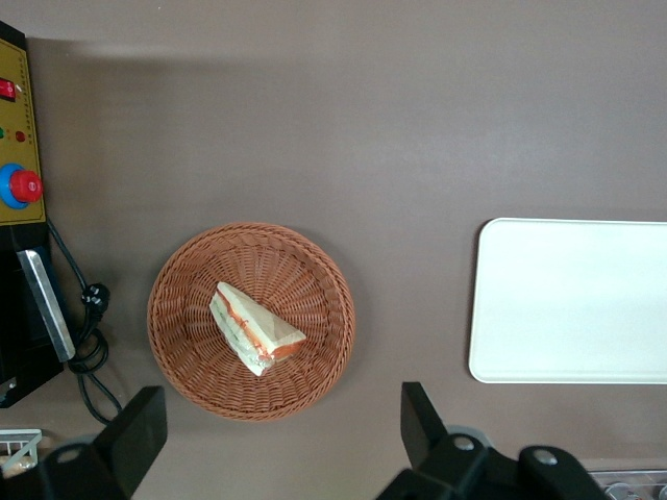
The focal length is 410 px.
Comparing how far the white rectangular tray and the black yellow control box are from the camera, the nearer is the black yellow control box.
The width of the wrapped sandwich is 3in.
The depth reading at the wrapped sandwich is 20in.
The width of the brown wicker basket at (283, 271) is 11in.
